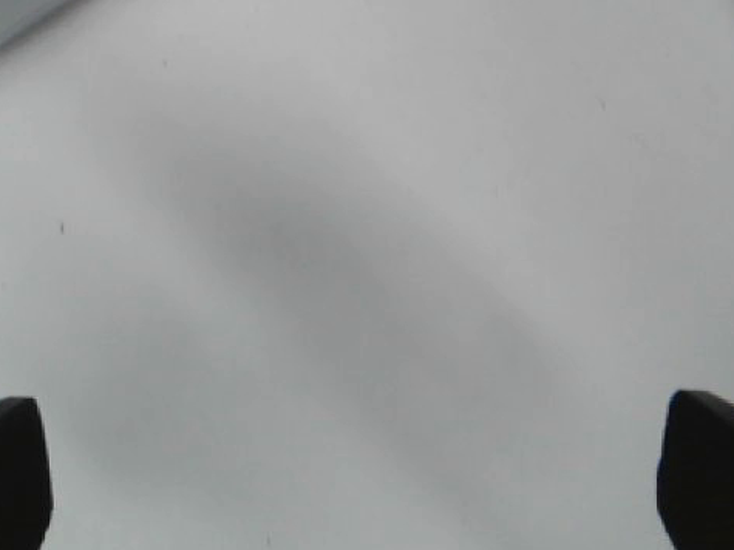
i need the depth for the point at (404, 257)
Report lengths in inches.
About 10.8 in
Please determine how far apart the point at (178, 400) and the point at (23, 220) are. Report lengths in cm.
About 8.0 cm
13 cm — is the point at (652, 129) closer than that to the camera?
No
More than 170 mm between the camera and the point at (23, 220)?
Yes
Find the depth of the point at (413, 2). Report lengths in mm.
About 294 mm
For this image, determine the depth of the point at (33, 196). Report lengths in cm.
About 25.7 cm
